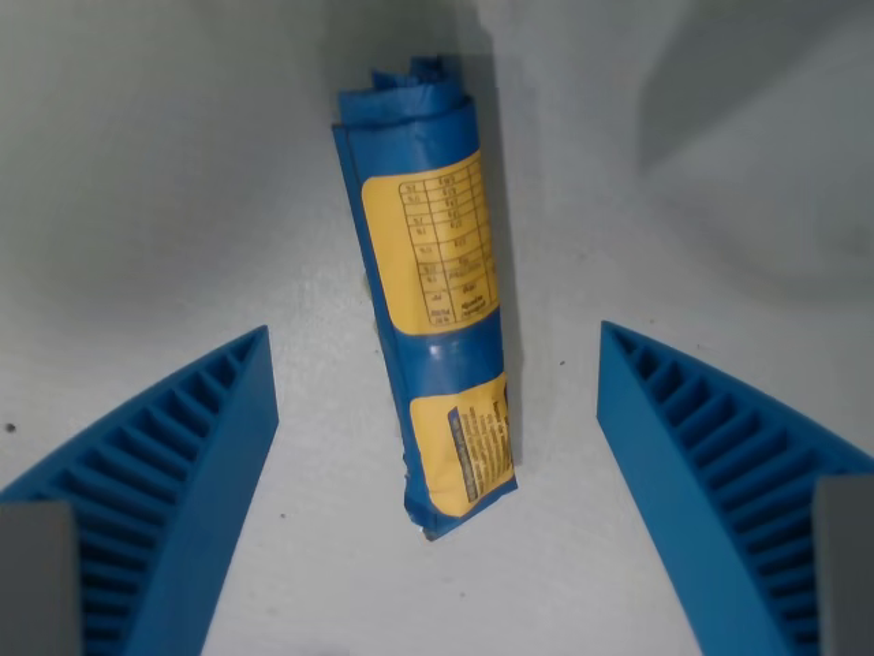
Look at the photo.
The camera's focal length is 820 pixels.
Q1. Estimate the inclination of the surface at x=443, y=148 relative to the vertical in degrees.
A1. 70

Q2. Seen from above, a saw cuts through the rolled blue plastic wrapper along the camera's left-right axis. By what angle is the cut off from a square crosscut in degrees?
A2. 8

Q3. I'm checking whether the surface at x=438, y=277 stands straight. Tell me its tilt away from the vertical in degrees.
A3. 85

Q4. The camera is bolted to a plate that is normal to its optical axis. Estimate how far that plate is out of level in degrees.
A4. 27

